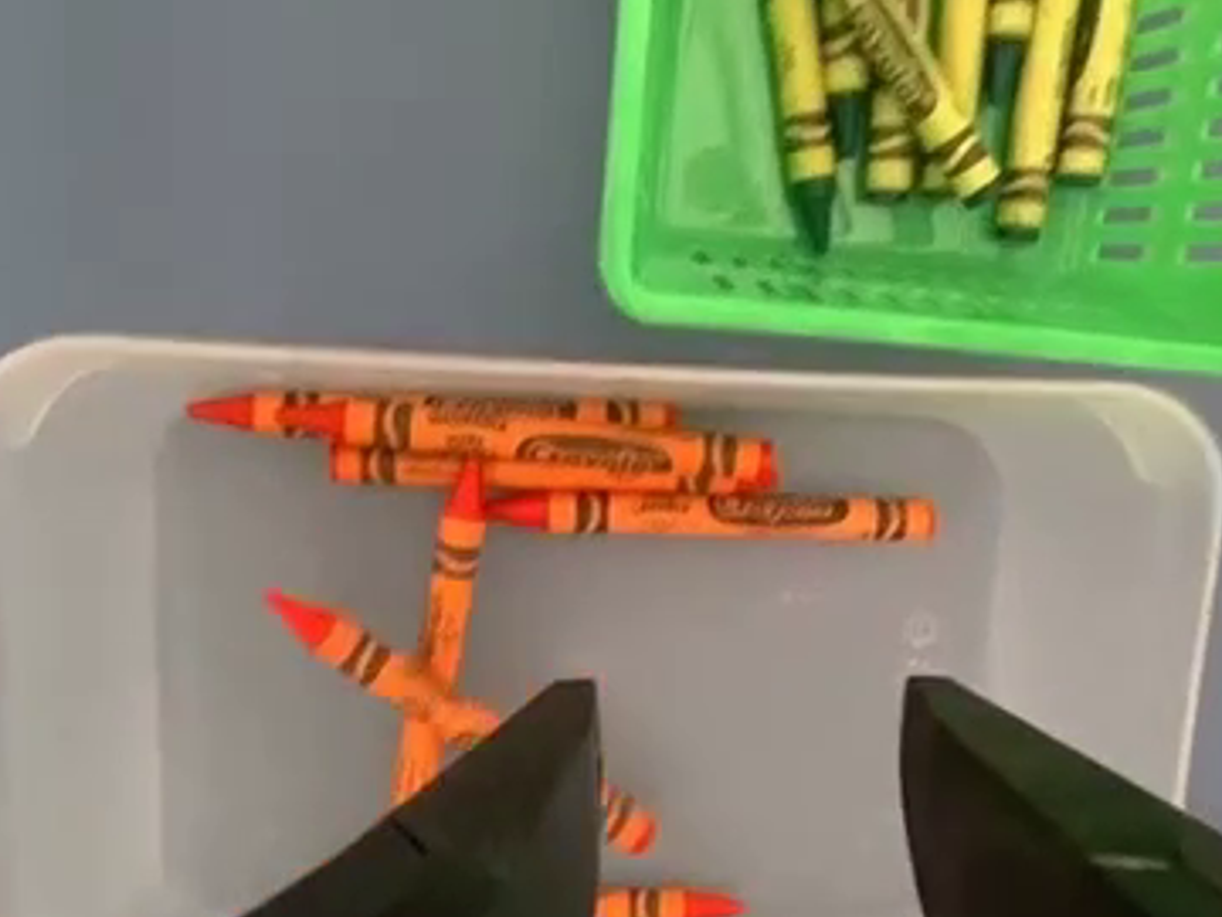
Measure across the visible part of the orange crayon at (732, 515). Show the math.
True size ~ 9.0 cm
Edge pixels: (487, 509), (938, 521)
Apparent size = sqrt((938 - 487)**2 + (521 - 509)**2) = 451 px
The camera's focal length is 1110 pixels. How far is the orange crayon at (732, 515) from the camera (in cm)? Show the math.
Depth = focal length * true size / apparent size = 1110 * 9.0 / 451 = 22.2 cm
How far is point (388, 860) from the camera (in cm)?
6.7
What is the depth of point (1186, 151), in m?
0.189
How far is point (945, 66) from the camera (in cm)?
20.1
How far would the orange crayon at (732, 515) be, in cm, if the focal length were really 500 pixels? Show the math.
Depth = focal length * true size / apparent size = 500 * 9.0 / 451 = 10.0 cm
